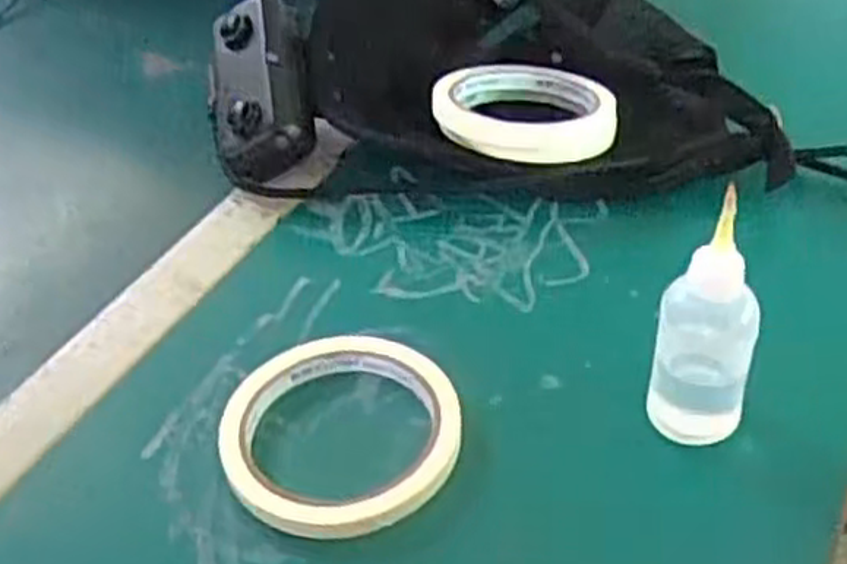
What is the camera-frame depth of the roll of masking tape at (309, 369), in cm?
42.4
